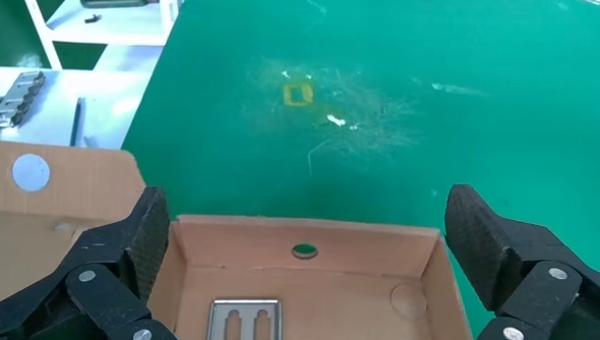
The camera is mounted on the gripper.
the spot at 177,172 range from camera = 15.1 inches
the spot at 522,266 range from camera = 4.6 inches
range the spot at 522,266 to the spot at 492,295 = 0.7 inches
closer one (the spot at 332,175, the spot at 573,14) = The spot at 332,175
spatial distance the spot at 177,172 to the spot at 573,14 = 22.8 inches
